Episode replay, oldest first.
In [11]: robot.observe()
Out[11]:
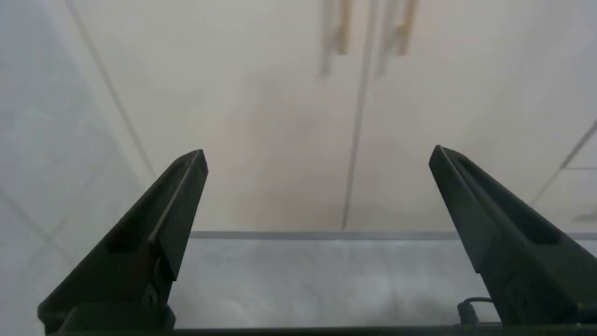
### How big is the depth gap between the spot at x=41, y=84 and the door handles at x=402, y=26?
Approximately 6.4 centimeters

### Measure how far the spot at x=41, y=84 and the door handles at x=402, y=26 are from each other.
Approximately 52.3 centimeters

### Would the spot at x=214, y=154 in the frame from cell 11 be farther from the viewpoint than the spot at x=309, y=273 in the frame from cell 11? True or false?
False

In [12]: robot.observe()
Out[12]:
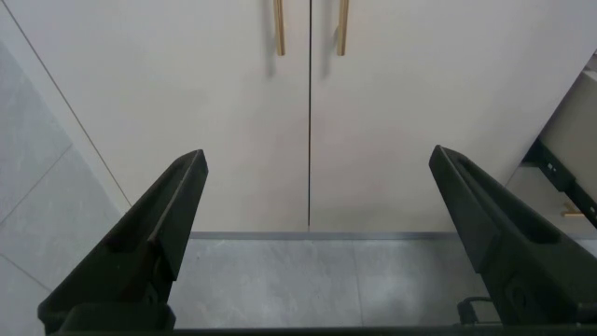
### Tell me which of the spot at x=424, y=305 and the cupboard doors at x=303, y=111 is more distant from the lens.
The spot at x=424, y=305

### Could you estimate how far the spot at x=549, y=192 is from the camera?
Approximately 59.3 centimeters

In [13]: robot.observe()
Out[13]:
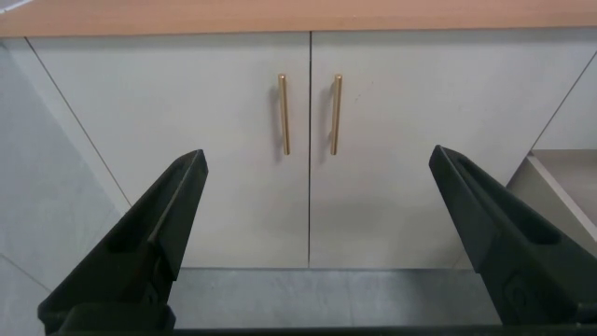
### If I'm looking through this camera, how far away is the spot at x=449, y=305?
Approximately 84.3 centimeters

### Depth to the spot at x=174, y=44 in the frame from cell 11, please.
Approximately 40.4 centimeters

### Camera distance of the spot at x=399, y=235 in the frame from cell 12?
Approximately 78.4 centimeters

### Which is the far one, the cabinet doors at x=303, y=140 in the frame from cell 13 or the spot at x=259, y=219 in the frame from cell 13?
The spot at x=259, y=219 in the frame from cell 13

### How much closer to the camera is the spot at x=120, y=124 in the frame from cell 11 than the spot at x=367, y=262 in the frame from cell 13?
29.9 centimeters

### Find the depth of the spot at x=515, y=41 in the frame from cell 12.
Approximately 39.1 centimeters

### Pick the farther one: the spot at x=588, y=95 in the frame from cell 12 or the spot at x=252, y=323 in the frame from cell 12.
The spot at x=252, y=323 in the frame from cell 12

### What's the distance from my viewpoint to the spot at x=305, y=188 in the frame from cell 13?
Approximately 59.1 centimeters

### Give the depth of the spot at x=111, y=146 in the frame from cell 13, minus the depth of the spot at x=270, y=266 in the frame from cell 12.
-22.8 centimeters

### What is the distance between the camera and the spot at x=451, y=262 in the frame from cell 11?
Approximately 75.4 centimeters

